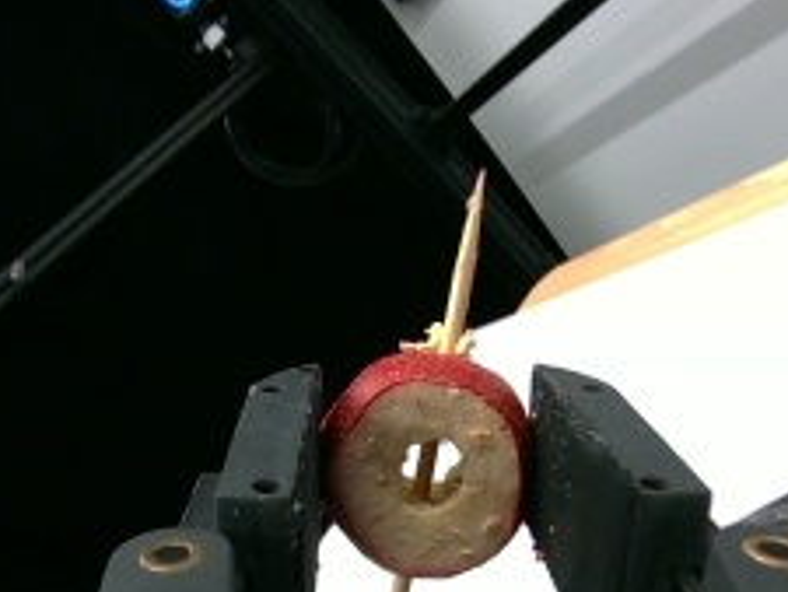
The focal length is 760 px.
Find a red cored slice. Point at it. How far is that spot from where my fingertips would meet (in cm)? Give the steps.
Where the fingertips would meet: pixel (419, 429), depth ≈ 11.2 cm
Red cored slice: pixel (418, 397), depth ≈ 9.8 cm
Forward = object depth − fingertip depth = 9.8 − 11.2 = -1.4 cm
Right of the fingertips ≈ -0.1 cm
Down from the fingertips ≈ -0.5 cm
Straight-line distance = √(forward² + right² + down²) = √((-1.4)² + (-0.1)² + (-0.5)²) = 1.5 cm
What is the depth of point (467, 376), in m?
0.101
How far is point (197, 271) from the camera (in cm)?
132.8
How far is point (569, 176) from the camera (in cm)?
168.9
